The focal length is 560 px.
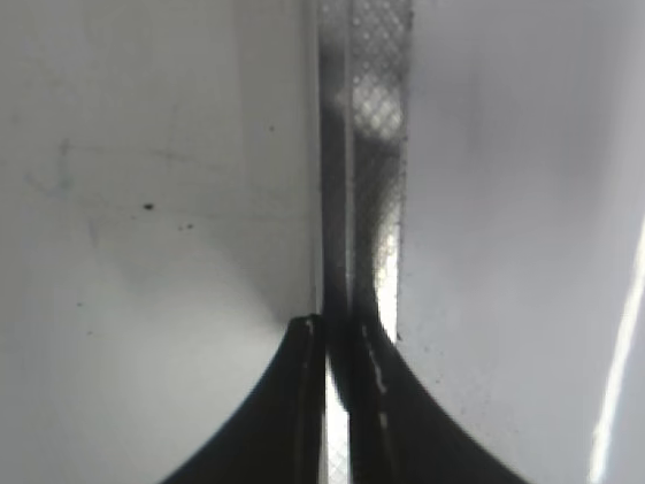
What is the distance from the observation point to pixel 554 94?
10.9cm

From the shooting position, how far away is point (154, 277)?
120 mm

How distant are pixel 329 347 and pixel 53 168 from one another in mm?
67

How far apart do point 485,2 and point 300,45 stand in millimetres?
34

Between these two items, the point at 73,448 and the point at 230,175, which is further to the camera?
the point at 73,448

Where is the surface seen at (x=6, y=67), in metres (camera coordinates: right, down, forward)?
(-0.055, -0.030, 0.097)

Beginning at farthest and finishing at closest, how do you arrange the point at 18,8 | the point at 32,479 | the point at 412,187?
the point at 32,479, the point at 412,187, the point at 18,8

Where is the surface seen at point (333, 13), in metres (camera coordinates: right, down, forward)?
(0.002, -0.040, 0.098)

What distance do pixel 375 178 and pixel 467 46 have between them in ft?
0.097

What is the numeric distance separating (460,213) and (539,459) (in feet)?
0.248

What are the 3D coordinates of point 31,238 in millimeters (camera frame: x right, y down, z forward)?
(-58, -1, 113)

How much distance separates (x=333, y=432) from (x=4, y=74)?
0.333ft

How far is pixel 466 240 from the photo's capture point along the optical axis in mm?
120

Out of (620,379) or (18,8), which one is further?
(620,379)

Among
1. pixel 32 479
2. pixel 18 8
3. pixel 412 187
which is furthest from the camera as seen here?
pixel 32 479

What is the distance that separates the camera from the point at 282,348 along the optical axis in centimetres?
10.3

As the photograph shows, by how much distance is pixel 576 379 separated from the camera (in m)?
0.141

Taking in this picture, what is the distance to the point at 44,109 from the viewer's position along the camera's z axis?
102 mm

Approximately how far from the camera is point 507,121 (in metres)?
0.110

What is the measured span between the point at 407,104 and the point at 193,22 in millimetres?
41

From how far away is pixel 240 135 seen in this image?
108 millimetres

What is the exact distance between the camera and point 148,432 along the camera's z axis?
0.136 metres
